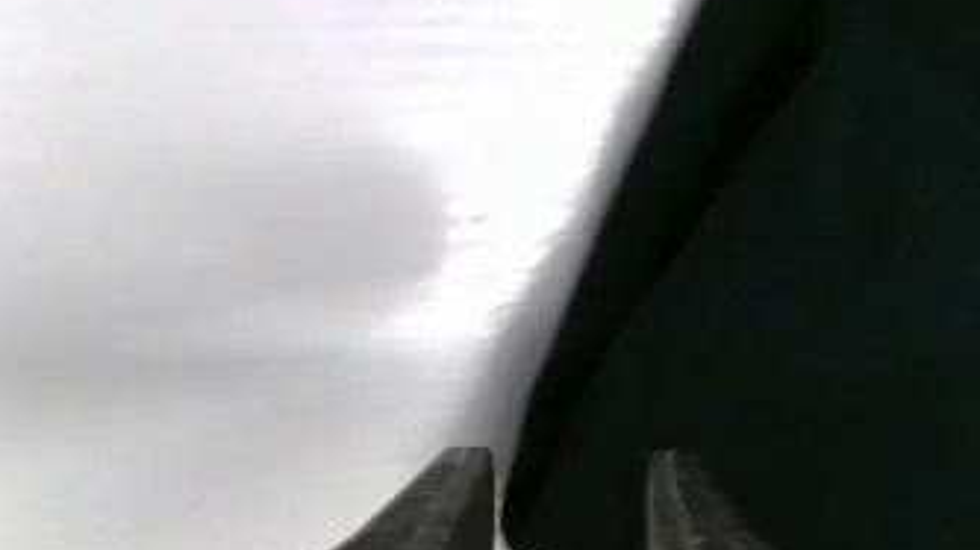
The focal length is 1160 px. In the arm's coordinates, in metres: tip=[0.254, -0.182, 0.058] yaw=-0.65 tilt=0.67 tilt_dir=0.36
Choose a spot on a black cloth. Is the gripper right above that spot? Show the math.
Black cloth: pixel (851, 307)
Where the gripper would land: (465, 355)
Gap right in the picture ≈ 0.070 m
Gap up in the picture ≈ 0.002 m
Picture right, in the arm's axes = (cos(yaw), sin(yaw)) = (cos(-0.65), sin(-0.65)) = (0.796, -0.605)
Picture up, in the arm's axes = (-sin(yaw), cos(yaw)) = (0.605, 0.796)
Move = gap right * picture right + gap up * picture up = 0.070 * (0.796, -0.605) + 0.002 * (0.605, 0.796) = (0.057, -0.041) m
Goal = tip + move = (0.254, -0.182) + (0.057, -0.041) = (0.311, -0.223) m
Length of the move = sqrt(0.057^2 + (-0.041)^2) = 0.070 m
Lined up (within 0.02 m)? 0.070 >= 0.02, so no
